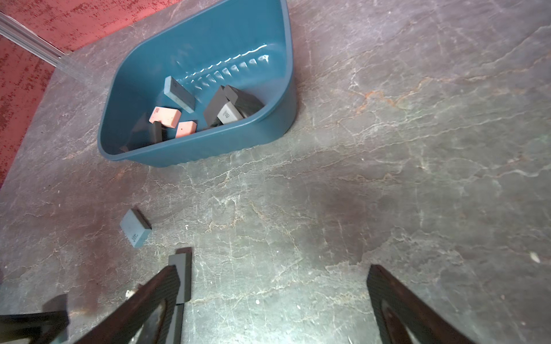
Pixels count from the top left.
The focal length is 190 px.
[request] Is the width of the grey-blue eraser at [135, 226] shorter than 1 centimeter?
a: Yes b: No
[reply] b
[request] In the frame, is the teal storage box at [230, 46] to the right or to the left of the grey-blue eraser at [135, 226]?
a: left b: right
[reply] b
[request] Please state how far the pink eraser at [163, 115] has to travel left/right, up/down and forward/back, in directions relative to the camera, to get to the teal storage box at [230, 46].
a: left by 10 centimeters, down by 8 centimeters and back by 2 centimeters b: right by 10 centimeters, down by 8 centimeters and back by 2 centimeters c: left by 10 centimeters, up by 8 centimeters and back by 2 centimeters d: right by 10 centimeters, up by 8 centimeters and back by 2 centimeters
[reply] d
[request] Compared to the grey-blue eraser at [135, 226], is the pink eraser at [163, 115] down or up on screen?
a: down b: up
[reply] b
